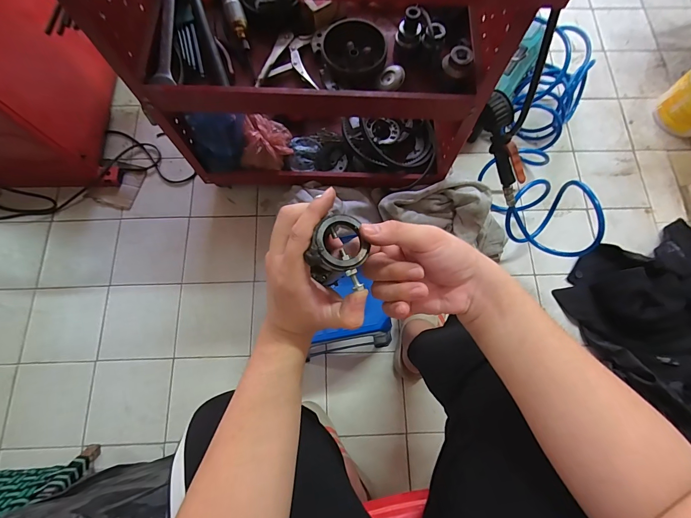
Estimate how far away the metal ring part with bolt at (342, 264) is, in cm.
28.8
